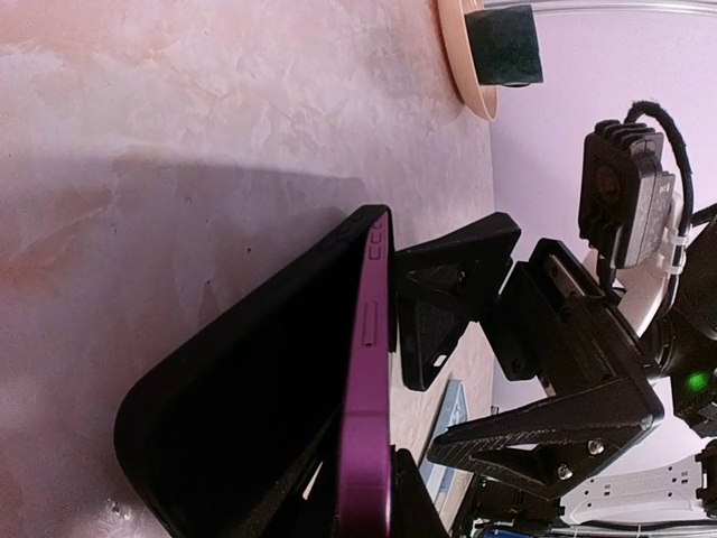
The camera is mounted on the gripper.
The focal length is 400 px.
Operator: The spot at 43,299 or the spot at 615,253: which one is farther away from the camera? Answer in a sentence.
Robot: The spot at 615,253 is more distant.
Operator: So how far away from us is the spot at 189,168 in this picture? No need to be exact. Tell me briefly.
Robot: Approximately 10 centimetres.
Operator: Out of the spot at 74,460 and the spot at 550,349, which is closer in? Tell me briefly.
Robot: Should be the spot at 74,460.
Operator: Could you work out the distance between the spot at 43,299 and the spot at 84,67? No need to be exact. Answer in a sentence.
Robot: My estimate is 5 centimetres.
